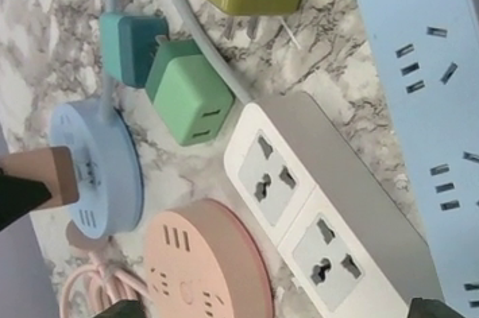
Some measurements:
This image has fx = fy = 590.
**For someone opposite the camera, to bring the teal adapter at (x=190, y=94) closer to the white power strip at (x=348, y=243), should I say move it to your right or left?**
left

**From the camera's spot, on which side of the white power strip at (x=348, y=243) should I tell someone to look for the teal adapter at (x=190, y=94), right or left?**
left

